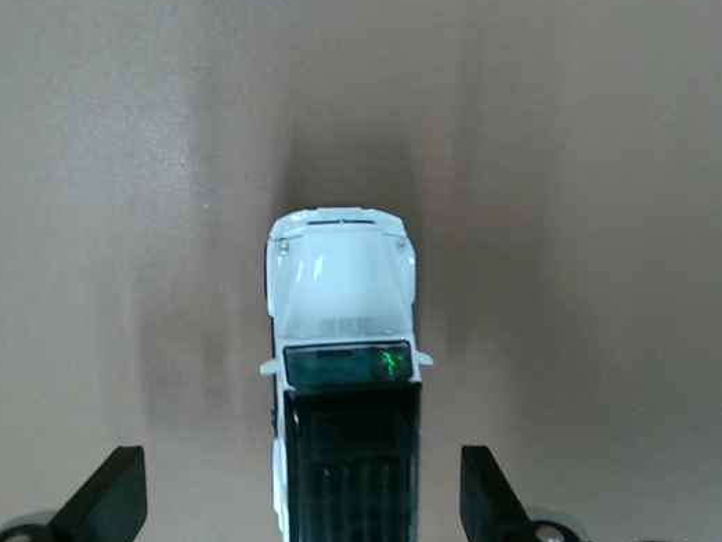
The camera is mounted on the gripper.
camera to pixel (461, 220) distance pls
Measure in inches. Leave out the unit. 8.1
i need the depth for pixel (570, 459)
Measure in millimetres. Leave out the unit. 236
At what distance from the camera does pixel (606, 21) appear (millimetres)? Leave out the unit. 198
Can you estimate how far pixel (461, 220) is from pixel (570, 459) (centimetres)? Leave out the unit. 11.7
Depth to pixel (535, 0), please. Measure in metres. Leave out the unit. 0.192
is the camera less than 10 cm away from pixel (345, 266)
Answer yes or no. no
